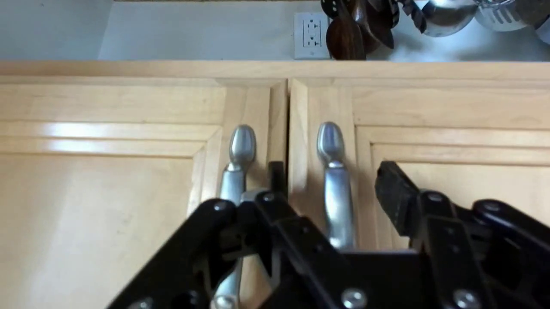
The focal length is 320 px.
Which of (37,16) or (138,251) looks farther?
(37,16)

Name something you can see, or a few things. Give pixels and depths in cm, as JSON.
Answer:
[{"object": "matching handle", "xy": [242, 147], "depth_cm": 18.1}, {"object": "metal handle", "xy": [338, 201], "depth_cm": 15.3}]

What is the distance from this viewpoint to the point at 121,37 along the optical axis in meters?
0.636

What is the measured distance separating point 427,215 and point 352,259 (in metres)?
0.034

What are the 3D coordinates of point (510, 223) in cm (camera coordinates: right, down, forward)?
(7.9, 2.3, 10.7)

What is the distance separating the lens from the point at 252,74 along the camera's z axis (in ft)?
0.740

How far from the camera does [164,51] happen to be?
620mm

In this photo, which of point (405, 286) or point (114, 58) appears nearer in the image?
point (405, 286)

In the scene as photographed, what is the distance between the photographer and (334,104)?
0.631 ft

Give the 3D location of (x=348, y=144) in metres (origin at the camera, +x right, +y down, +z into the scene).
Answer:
(0.041, -0.006, 0.181)

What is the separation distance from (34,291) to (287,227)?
6.45 inches

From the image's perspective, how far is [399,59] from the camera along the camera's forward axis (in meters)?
0.588

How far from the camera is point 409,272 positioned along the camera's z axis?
0.286 ft

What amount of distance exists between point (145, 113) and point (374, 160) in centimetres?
14.3

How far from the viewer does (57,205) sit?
0.188 m

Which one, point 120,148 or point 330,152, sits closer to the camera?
point 330,152

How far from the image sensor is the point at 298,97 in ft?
0.643

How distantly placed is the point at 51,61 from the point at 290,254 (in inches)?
9.89
